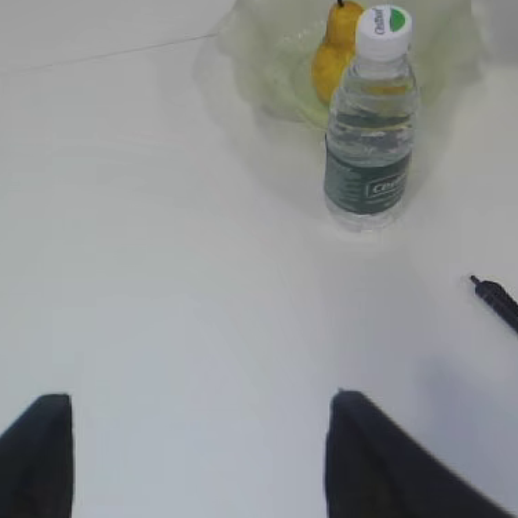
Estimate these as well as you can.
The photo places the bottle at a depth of 42.7 cm.
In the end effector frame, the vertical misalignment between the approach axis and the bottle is 1.3 cm up.
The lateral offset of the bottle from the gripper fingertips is 11.5 cm right.
